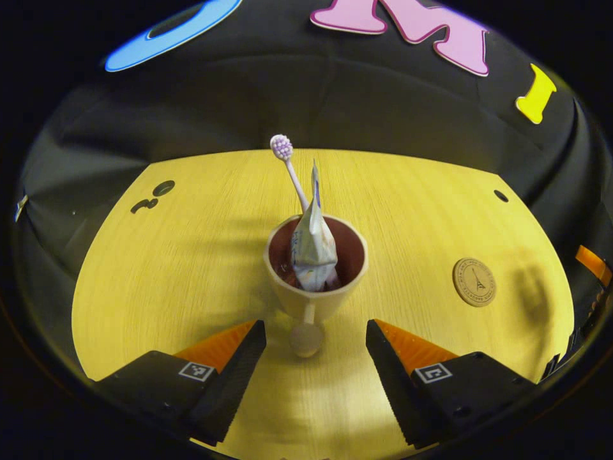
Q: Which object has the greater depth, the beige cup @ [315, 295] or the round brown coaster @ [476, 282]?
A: the round brown coaster
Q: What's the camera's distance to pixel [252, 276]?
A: approximately 22.1 centimeters
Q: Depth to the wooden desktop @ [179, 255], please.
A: approximately 23.3 centimeters
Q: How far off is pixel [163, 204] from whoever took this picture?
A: approximately 30.0 centimeters
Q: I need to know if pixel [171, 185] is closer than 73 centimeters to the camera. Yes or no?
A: yes
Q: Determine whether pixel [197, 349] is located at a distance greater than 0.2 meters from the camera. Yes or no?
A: no
